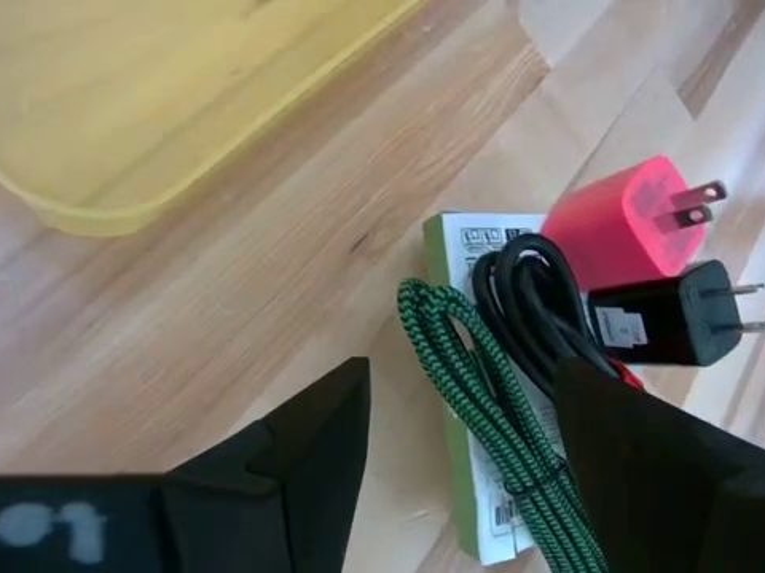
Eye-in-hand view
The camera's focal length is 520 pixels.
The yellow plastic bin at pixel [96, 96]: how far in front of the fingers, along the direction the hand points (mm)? That'd be 63 millimeters.
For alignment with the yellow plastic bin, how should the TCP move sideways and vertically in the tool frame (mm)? Move the gripper 105 millimeters to the left and 58 millimeters up.
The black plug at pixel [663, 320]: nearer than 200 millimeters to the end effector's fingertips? yes
